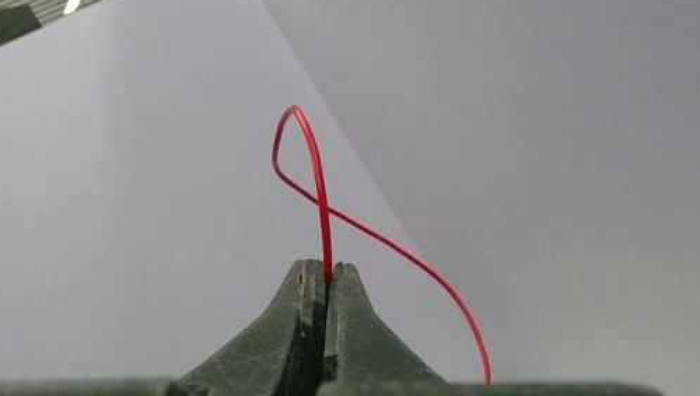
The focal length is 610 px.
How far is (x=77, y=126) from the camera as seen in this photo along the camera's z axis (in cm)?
79.4

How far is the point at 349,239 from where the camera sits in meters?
0.986

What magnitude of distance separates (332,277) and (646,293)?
0.722 m

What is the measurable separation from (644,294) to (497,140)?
0.262 meters

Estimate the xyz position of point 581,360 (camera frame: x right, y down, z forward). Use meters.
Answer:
(0.348, 0.244, 0.908)

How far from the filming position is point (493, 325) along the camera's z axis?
1.018m

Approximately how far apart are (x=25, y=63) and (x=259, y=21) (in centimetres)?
34.2

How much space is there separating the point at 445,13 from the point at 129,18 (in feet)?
1.455

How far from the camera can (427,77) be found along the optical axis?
2.591 feet

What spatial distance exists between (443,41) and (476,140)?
140 mm

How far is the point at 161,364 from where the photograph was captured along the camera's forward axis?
0.811 meters

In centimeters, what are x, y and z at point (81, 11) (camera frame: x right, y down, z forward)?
(-36.1, -25.1, 81.5)

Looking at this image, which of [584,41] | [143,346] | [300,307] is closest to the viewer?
[300,307]

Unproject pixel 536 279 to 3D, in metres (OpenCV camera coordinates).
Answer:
(0.269, 0.117, 0.873)

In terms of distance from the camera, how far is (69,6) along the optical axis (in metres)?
2.539

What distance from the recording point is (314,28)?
0.897m

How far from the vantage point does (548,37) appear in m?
0.629

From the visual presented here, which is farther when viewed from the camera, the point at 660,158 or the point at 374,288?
the point at 374,288

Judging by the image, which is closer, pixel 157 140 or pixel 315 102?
pixel 157 140

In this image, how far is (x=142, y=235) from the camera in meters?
0.819

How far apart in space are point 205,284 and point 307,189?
217 mm

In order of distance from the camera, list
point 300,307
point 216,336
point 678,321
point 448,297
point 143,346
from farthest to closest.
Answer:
1. point 448,297
2. point 216,336
3. point 143,346
4. point 678,321
5. point 300,307

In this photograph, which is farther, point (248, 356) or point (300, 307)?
point (300, 307)
